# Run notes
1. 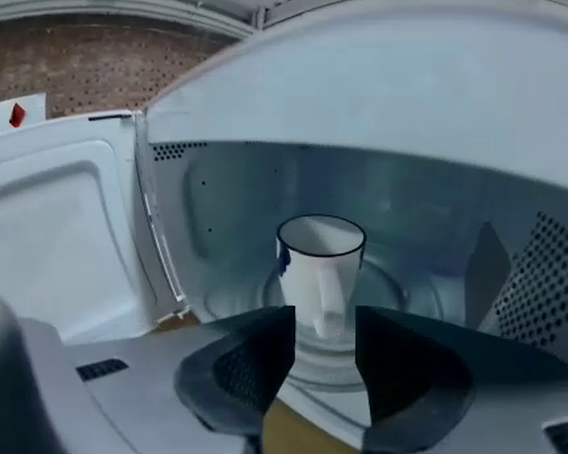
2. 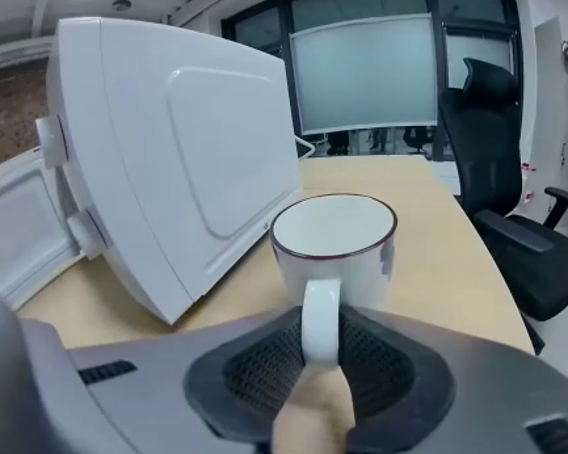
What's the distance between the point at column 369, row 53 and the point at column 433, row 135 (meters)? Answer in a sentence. I'd say 1.240 meters.
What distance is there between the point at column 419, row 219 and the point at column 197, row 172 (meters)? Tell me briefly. About 0.335 meters, straight-line.
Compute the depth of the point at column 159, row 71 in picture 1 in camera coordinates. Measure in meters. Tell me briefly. Around 1.946 meters.
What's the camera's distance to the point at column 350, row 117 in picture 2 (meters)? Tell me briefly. Estimated at 2.131 meters.
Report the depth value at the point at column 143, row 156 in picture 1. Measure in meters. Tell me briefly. 0.183 meters from the camera.
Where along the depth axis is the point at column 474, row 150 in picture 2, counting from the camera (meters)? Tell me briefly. Close to 0.524 meters.
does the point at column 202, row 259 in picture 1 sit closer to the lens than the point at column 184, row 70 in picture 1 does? Yes
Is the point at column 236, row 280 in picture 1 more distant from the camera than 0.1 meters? Yes
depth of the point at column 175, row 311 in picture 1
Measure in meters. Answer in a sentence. The depth is 0.263 meters.
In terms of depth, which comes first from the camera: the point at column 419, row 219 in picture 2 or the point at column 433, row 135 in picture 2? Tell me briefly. The point at column 419, row 219 in picture 2, it seems.
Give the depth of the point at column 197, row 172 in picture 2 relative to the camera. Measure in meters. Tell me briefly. Around 0.192 meters.
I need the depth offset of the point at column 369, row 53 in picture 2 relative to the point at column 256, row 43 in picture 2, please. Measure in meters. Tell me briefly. Estimated -0.533 meters.
